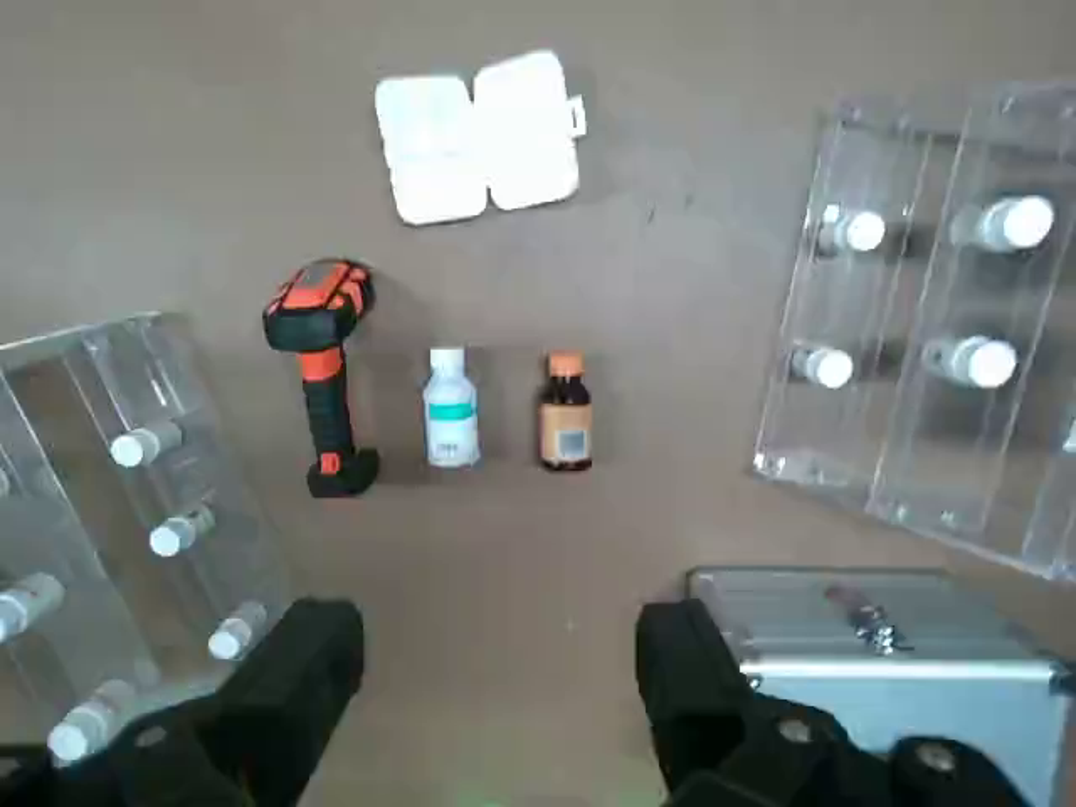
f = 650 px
Is the amber-brown bottle located at [565, 399] small enough across to fit a 80 mm opening?
Yes
What's the distance between the small white bottle located at [36, 596] and the amber-brown bottle located at [565, 399]? Roughly is fine. Reply in plain English.
The distance from the small white bottle located at [36, 596] to the amber-brown bottle located at [565, 399] is 456 mm.
What's the z-distance of the small white bottle located at [36, 596] from the camera? Roughly is fine. Reply in plain English.
Relative to the camera, the small white bottle located at [36, 596] sits at a depth of 518 mm.
Need the amber-brown bottle located at [565, 399]'s length. Roughly is fine. Reply in plain English.
End to end, the amber-brown bottle located at [565, 399] spans about 99 mm.
